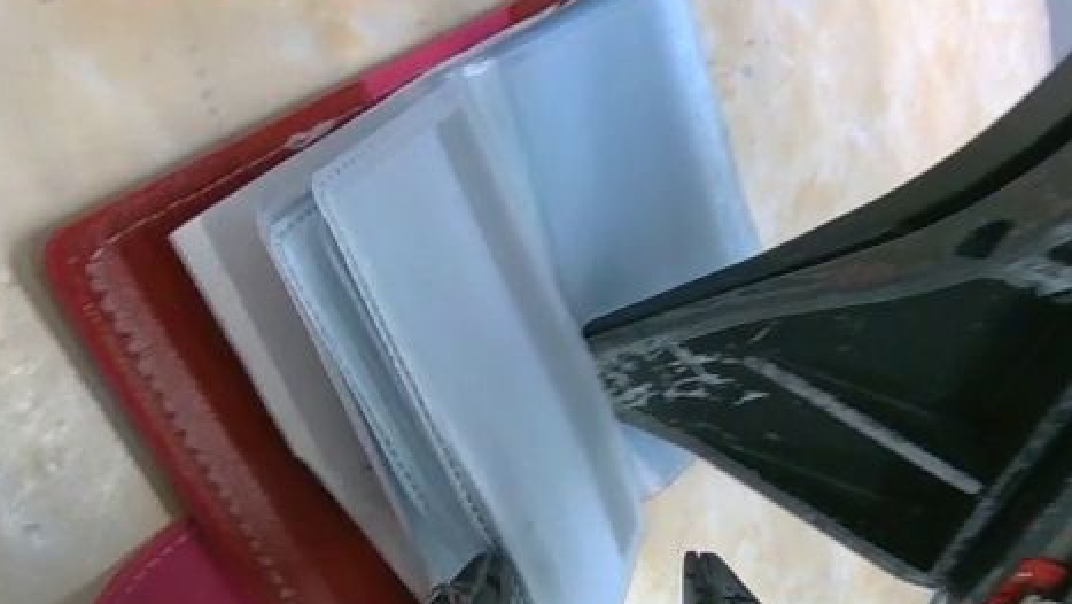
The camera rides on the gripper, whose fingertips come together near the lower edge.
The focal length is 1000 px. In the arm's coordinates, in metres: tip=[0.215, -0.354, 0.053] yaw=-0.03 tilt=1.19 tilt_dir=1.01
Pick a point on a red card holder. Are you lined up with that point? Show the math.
Red card holder: at (265, 568)
Going straight down, the gripper lands at: (413, 565)
Offset right in the image ≈ -0.034 m
Offset up in the image ≈ 0.001 m
Image right, in the arm's axes = (cos(yaw), sin(yaw)) = (cos(-0.03), sin(-0.03)) = (1.000, -0.030)
Image up, in the arm's axes = (-sin(yaw), cos(yaw)) = (0.030, 1.000)
Move = offset right × image right + offset up × image up = -0.034 × (1.000, -0.030) + 0.001 × (0.030, 1.000) = (-0.034, 0.002) m
New position = tip + move = (0.215, -0.354) + (-0.034, 0.002) = (0.181, -0.352) m
Distance to move = √((-0.034)² + 0.002²) = 0.034 m
Lined up (within 0.02 m)? 0.034 ≥ 0.02, so no
